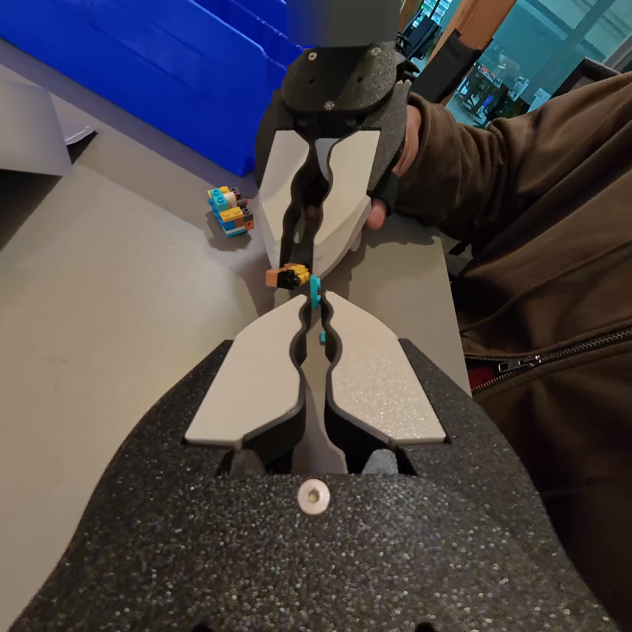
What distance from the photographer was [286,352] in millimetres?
90

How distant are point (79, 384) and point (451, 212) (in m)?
0.392

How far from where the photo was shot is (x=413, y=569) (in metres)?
0.041

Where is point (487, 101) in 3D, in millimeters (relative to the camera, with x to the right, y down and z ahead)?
(2869, -3584, 4431)

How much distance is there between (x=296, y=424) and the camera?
0.072 m

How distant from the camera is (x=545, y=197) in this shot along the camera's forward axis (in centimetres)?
28.6

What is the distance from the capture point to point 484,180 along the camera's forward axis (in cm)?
32.0

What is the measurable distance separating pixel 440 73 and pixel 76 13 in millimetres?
1044

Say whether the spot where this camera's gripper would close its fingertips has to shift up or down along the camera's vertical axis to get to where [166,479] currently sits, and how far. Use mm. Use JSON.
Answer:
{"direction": "down", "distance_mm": 44}

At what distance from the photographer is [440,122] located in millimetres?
266

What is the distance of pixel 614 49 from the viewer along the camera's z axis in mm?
3349

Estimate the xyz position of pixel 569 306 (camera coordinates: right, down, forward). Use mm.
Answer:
(219, -8, 229)

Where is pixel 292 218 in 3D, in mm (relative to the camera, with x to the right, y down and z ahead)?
(-15, -61, 166)

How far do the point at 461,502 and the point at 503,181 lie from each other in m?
0.397

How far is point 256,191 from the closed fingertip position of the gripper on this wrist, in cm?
17.7

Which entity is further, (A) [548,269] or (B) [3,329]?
(A) [548,269]

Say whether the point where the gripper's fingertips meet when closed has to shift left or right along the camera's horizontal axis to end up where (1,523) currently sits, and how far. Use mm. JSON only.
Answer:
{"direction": "left", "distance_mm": 114}

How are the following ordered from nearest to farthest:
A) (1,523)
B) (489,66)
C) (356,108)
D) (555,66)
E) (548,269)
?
(1,523) < (356,108) < (548,269) < (555,66) < (489,66)

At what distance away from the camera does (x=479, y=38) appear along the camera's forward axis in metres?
1.198

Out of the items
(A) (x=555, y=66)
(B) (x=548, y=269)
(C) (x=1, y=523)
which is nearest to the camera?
(C) (x=1, y=523)

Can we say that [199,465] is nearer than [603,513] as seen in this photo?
Yes

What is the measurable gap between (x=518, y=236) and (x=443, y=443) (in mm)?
350

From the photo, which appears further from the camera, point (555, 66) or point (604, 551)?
point (555, 66)

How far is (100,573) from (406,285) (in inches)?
11.05

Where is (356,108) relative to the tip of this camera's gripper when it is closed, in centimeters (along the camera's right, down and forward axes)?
(2.5, -11.1, 1.0)

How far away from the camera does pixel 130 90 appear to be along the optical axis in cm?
23.5

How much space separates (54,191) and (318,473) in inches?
9.71
